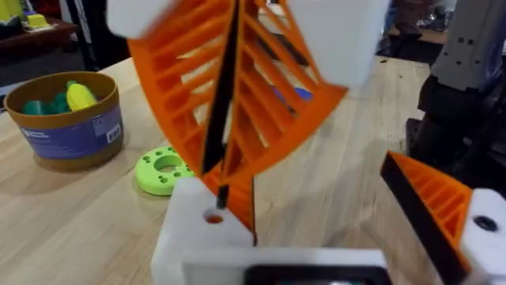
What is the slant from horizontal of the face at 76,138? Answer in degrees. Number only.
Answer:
85
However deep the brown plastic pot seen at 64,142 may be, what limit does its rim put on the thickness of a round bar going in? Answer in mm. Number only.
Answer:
134
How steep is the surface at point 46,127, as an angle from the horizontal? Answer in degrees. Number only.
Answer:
84
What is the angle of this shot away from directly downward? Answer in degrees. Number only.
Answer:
54
